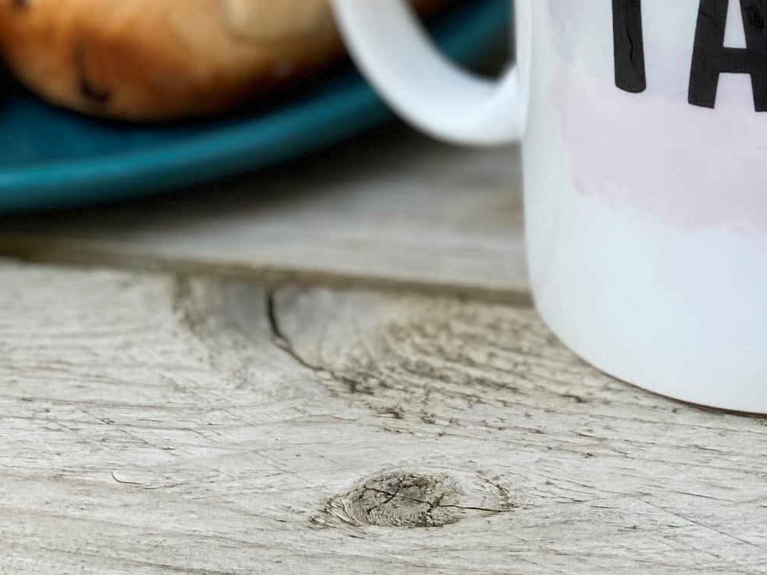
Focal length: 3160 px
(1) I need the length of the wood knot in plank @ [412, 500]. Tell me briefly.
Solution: About 0.026 meters.
